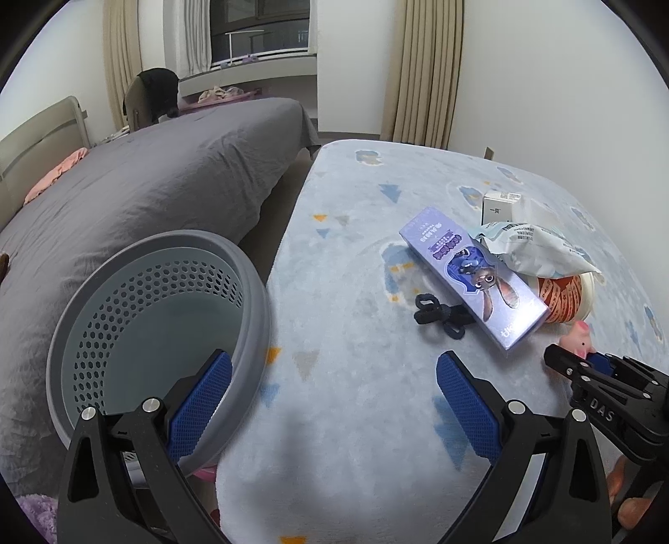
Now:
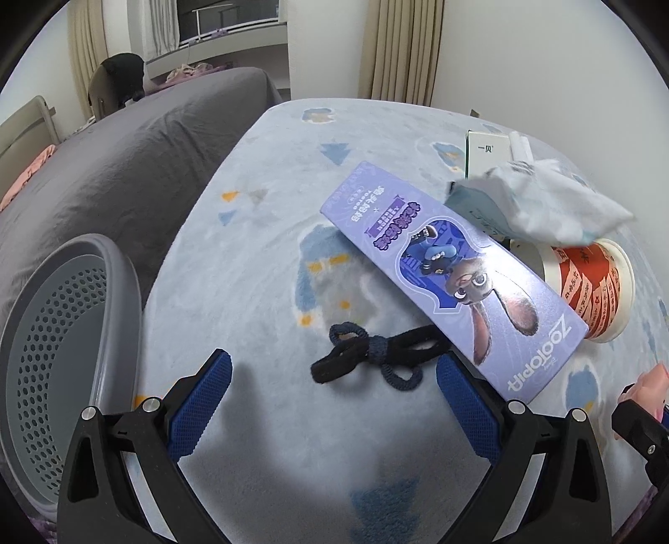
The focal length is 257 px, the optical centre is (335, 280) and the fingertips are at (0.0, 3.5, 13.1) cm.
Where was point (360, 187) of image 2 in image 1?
[427, 221]
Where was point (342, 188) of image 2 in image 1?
[415, 220]
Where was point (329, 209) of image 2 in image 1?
[406, 233]
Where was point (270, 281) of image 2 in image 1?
[367, 276]
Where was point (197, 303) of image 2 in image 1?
[316, 287]
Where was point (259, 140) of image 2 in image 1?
[327, 175]
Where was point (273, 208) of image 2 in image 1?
[357, 229]
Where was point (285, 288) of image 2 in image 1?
[378, 281]
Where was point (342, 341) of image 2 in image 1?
[424, 305]
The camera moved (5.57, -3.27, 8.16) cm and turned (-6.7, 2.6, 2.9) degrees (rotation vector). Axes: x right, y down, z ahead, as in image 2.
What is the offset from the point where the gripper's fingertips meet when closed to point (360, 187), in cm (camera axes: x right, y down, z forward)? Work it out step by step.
In image 1: (427, 221)
Lens distortion: too large to triangulate
Depth ≈ 14.0 cm
Right of the camera ≈ 1.5 cm
Down from the camera ≈ -5.3 cm
Offset = (right, down, depth) − fingertips = (1.5, -5.3, 14.0) − (0.0, 3.5, 13.1) = (1.5, -8.8, 0.9) cm
Is that point where the fingertips would close? no
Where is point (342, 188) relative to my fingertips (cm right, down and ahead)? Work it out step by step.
In image 1: (415, 220)
Lens distortion: too large to triangulate
Depth ≈ 14.6 cm
Right of the camera ≈ 0.4 cm
Down from the camera ≈ -5.5 cm
Offset = (right, down, depth) − fingertips = (0.4, -5.5, 14.6) − (0.0, 3.5, 13.1) = (0.4, -9.0, 1.5) cm
Is that point where the fingertips would close? no
